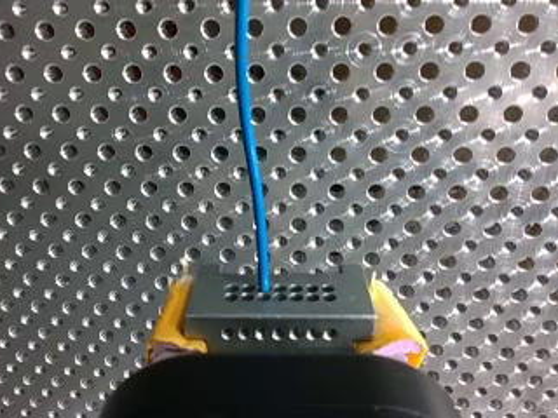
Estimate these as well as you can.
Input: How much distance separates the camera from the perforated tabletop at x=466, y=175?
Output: 26.3cm, roughly.
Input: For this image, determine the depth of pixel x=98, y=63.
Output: Somewhere near 25.6cm.
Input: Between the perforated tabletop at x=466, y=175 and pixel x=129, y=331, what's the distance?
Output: It comes to 21.6cm.
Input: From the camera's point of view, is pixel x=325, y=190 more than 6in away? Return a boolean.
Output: True
